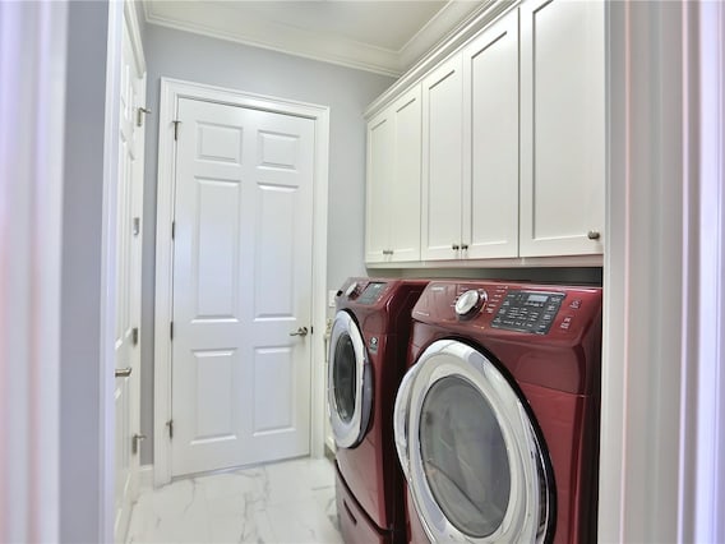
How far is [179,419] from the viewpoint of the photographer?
2376mm

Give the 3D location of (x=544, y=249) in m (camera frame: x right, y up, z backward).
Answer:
(0.63, 0.08, -1.47)

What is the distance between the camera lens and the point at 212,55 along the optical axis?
7.96ft

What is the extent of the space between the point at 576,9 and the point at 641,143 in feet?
3.23

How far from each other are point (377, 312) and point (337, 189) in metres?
1.36

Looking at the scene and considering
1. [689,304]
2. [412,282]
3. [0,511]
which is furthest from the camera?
[412,282]

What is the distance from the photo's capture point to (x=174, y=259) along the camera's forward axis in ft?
7.72

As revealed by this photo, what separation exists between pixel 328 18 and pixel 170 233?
1512 mm

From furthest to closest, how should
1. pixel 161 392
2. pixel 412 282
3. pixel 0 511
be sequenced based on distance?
pixel 161 392 > pixel 412 282 > pixel 0 511

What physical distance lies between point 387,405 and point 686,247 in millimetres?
1135

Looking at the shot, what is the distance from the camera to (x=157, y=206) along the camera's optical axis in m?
2.31

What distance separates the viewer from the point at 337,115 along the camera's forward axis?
2.75 m

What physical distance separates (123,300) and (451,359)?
139 cm

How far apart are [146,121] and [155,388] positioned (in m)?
1.47

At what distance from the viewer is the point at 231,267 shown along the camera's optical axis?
248 centimetres

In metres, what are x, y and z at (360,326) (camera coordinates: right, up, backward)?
(-0.01, -0.22, -1.72)

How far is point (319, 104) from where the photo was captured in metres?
2.70

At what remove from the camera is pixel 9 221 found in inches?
14.7

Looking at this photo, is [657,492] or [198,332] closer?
[657,492]

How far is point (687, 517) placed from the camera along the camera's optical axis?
589 millimetres

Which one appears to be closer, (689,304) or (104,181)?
(104,181)

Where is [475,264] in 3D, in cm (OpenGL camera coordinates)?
(50, 3, -186)

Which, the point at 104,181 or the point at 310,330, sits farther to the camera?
the point at 310,330
